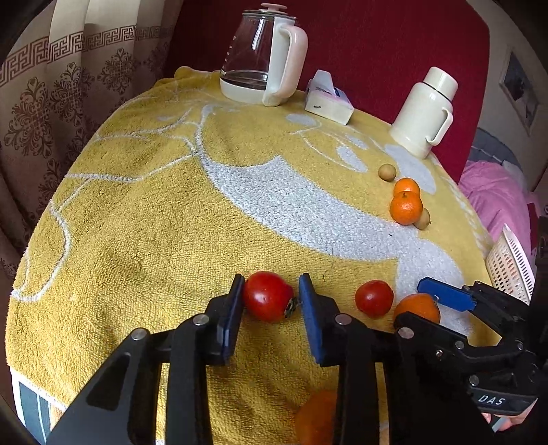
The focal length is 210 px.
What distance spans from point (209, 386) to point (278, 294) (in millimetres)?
62

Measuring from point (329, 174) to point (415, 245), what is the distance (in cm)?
13.3

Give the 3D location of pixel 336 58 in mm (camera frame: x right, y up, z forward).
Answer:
(276, 718, 660)

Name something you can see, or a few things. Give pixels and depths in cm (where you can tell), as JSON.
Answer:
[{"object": "tissue pack", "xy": [329, 99], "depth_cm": 34.1}, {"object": "yellow towel", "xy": [154, 223], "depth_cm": 13.8}, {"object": "glass kettle", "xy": [260, 62]}, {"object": "white perforated basket", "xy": [510, 264]}, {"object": "red tomato", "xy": [267, 296], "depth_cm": 10.2}, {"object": "cream thermos", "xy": [425, 110], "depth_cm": 33.6}]

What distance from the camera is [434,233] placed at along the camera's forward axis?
0.223 metres

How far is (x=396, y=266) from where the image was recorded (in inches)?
6.76

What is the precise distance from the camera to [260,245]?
5.99 inches

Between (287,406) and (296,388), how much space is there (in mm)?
13

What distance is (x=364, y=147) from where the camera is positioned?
1.003 ft

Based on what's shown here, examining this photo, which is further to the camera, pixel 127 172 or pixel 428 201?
pixel 428 201

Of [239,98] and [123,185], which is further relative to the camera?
[239,98]

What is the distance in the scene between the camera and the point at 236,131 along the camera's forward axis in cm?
24.2

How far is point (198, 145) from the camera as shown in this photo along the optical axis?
20.4 centimetres

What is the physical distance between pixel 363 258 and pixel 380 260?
0.76 inches

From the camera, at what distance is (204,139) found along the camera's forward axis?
0.701ft

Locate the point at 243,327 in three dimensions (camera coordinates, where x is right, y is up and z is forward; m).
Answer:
(-0.016, -0.058, 0.109)

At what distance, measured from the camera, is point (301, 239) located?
0.165 m
